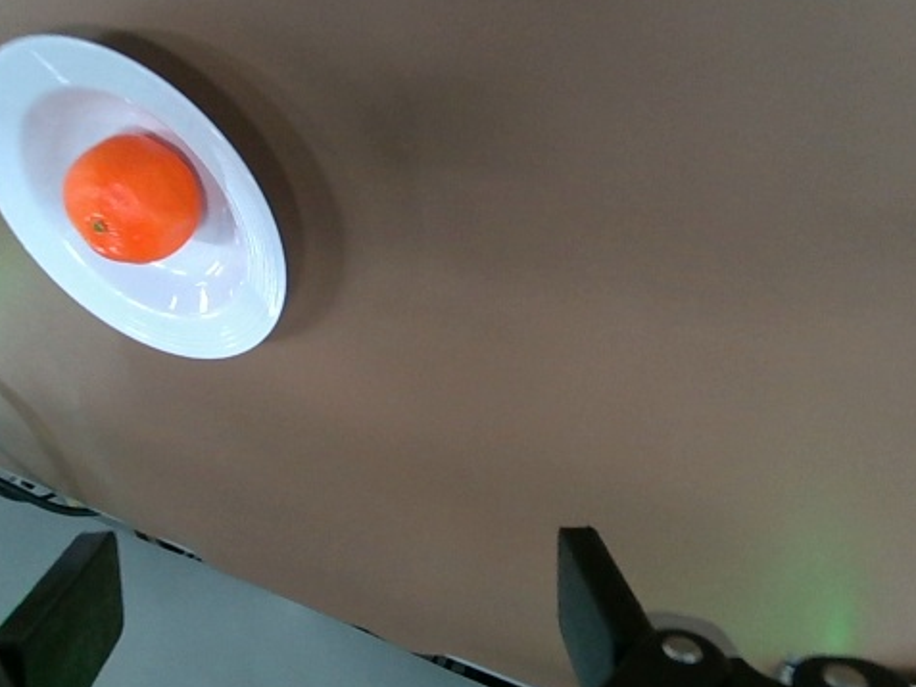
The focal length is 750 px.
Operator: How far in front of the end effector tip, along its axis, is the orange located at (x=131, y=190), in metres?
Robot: That'd be 0.248 m.
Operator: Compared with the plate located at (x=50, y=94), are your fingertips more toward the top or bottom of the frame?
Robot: The fingertips are nearer the bottom of the frame than the plate located at (x=50, y=94).
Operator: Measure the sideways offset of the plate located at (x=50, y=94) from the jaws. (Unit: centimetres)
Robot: 17.9 cm to the left or so.
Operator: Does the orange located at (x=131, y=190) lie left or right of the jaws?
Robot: Should be left.
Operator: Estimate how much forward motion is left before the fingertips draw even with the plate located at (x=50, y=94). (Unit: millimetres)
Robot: 272 mm or so.
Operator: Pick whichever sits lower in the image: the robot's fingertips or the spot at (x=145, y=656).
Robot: The spot at (x=145, y=656) is lower in the image.
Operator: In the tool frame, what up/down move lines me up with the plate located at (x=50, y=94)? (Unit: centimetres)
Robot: It's 12.8 cm up in the gripper's frame.
